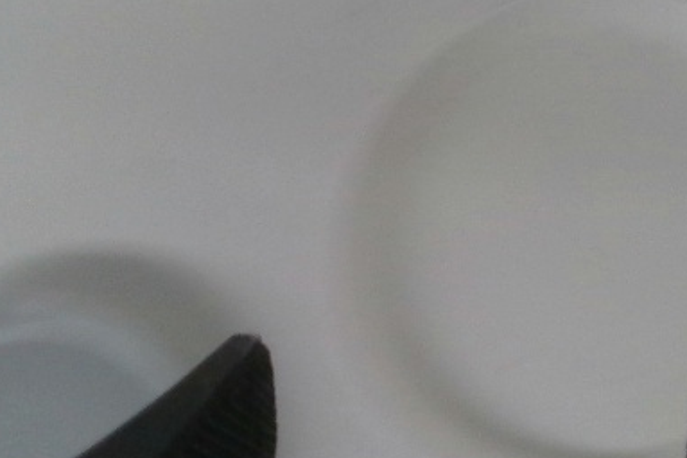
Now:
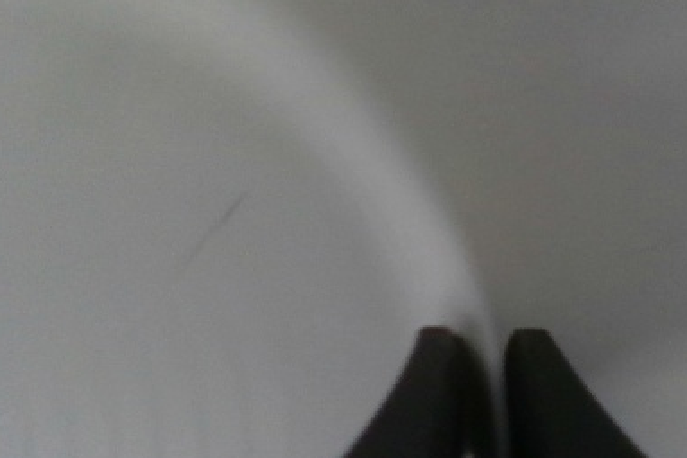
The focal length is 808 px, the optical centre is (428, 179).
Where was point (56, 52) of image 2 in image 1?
[666, 51]
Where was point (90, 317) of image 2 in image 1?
[660, 166]
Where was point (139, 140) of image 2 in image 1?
out of view
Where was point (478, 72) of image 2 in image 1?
out of view
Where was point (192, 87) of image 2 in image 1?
out of view
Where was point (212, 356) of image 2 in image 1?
out of view
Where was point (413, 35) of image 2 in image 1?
out of view
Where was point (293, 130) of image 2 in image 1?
out of view
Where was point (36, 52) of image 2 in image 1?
[657, 50]
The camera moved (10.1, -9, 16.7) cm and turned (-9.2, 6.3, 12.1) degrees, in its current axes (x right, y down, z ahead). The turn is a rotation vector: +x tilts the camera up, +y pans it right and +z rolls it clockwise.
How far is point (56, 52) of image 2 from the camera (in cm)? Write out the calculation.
Same point in image 1: (666, 51)
Lens distortion: small
Without the rotation = (666, 51) rotated by (9.2, -6.3, -12.1) degrees = (535, -120)
Disparity in x = 535 - 56 = 479 px
Pixels from centre = 535 - 428 = 107 px
Depth = (focal length × move right - pixels from centre × move ahead) / disparity = (808 × 10.1 - 107 × 16.7) / 479 = (8160.8 - 1786.9) / 479 = 6373.9 / 479 = 13.3 cm
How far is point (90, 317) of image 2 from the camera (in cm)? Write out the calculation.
Same point in image 1: (660, 166)
Lens distortion: small
Without the rotation = (660, 166) rotated by (9.2, -6.3, -12.1) degrees = (549, -2)
Disparity in x = 549 - 90 = 459 px
Pixels from centre = 549 - 428 = 121 px
Depth = (focal length × move right - pixels from centre × move ahead) / disparity = (808 × 10.1 - 121 × 16.7) / 459 = (8160.8 - 2020.7) / 459 = 6140.1 / 459 = 13.4 cm
